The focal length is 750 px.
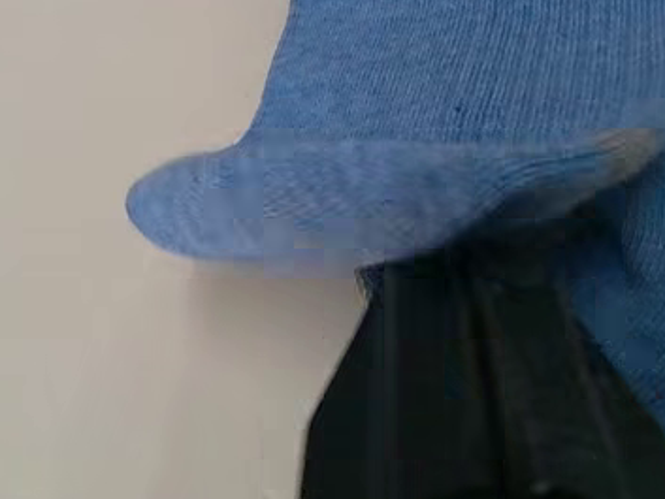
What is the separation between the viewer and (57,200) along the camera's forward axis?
0.169 m

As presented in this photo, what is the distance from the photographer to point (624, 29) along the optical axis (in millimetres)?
117

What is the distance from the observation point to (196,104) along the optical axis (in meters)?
0.162

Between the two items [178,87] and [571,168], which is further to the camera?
[178,87]

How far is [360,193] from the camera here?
8.1 cm

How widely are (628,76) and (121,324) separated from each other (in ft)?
0.328

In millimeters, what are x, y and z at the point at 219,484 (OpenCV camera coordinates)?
(-18, 37, 122)

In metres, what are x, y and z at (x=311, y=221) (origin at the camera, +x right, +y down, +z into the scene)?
(-0.003, -0.004, 0.091)

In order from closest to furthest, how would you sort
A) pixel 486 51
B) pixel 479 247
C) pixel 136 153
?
pixel 479 247, pixel 486 51, pixel 136 153

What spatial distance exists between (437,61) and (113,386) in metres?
0.081

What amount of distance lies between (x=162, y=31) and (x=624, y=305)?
0.133m

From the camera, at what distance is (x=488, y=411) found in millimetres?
65

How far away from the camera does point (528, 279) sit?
2.93 inches

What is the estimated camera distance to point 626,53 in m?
0.115

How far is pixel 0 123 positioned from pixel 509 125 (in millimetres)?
136

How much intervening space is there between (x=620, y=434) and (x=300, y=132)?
80 mm

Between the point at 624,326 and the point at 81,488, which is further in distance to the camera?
the point at 81,488

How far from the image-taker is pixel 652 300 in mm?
95

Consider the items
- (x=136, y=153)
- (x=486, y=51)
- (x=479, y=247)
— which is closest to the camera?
(x=479, y=247)

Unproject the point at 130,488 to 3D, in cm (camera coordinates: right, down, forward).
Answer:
(-3.3, 3.9, 12.8)

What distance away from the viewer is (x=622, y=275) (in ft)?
0.320

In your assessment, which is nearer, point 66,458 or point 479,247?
point 479,247

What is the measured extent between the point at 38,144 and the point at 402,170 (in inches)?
5.06
